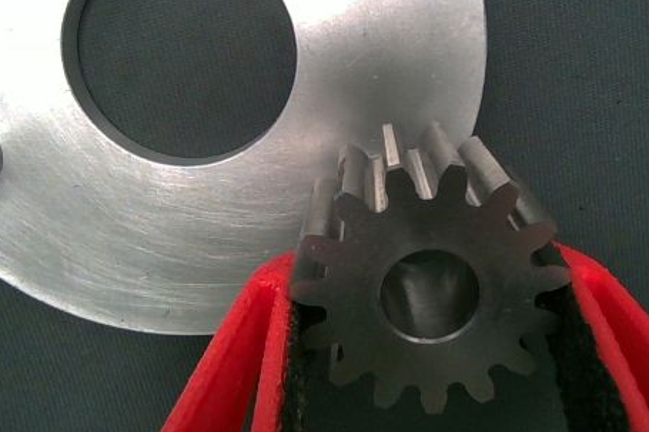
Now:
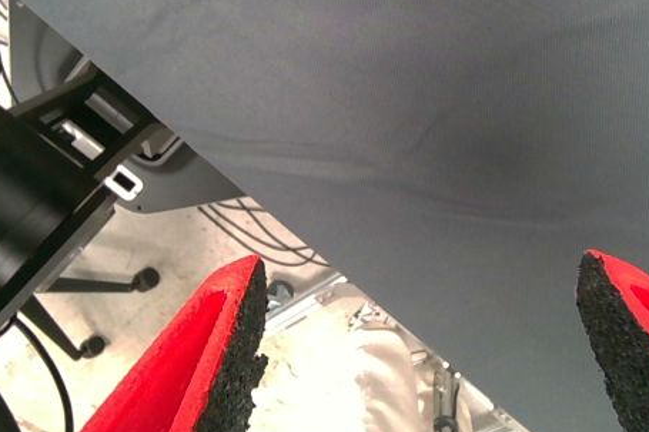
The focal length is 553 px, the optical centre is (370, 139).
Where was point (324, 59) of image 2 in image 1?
out of view
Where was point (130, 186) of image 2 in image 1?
out of view
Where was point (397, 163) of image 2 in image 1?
out of view
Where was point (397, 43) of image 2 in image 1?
out of view
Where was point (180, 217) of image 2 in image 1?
out of view
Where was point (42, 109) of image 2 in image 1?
out of view
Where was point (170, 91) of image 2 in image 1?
out of view
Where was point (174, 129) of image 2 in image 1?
out of view
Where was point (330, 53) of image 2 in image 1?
out of view
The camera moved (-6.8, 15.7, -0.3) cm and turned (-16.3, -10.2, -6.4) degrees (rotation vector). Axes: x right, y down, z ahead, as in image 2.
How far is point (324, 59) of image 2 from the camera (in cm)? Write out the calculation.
In image 1: out of view, so can't triangulate
Depth ≈ 23.3 cm
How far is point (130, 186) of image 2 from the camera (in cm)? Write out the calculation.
In image 1: out of view, so can't triangulate
Depth ≈ 98.6 cm
